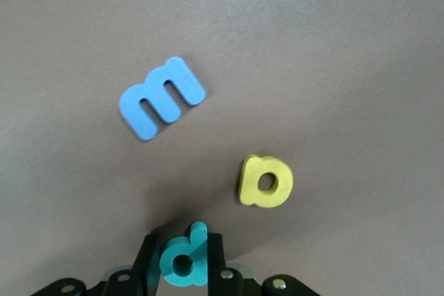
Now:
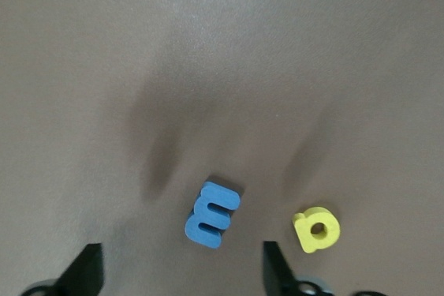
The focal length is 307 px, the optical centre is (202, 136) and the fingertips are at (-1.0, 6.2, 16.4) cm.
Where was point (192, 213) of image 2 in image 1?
[142, 82]
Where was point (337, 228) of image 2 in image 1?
[288, 190]
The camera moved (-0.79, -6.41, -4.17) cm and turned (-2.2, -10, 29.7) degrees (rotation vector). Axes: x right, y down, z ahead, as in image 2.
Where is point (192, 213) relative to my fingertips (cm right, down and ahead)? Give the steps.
Match in image 1: (142, 82)
Lens distortion: small
Without the rotation = (142, 82) rotated by (2.2, 10, -29.7) degrees = (173, 95)
Shift in y = 95 - 213 = -118 px
Pixels from centre = 95 - 136 = -41 px
Depth = (focal length * move down - pixels from centre * move ahead) / shift = (307 * (-6.41) - (-41) * (-4.17)) / (-118) = (-1967.87 - 170.97) / (-118) = -2138.84 / (-118) = 18.1 cm
Right of the camera = (x - centre x) * depth / focal length = (192 - 202) * 18.1 / 307 = -0.6 cm
Down from the camera = (y - centre y) * depth / focal length = (213 - 136) * 18.1 / 307 = 4.5 cm
From the fingertips = (right, down, depth) - fingertips = (-0.6, 4.5, 18.1) - (-1.0, 6.2, 16.4) = (0.4, -1.7, 1.7) cm
Between the fingers? no
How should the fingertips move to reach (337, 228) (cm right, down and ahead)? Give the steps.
Match in image 1: (288, 190)
Lens distortion: small
Without the rotation = (288, 190) rotated by (2.2, 10, -29.7) degrees = (361, 115)
Shift in y = 115 - 228 = -113 px
Pixels from centre = 115 - 136 = -21 px
Depth = (focal length * move down - pixels from centre * move ahead) / shift = (307 * (-6.41) - (-21) * (-4.17)) / (-113) = (-1967.87 - 87.57) / (-113) = -2055.44 / (-113) = 18.2 cm
Right of the camera = (x - centre x) * depth / focal length = (337 - 202) * 18.2 / 307 = 8.0 cm
Down from the camera = (y - centre y) * depth / focal length = (228 - 136) * 18.2 / 307 = 5.5 cm
From the fingertips = (right, down, depth) - fingertips = (8.0, 5.5, 18.2) - (-1.0, 6.2, 16.4) = (9.0, -0.7, 1.8) cm
Between the fingers? no
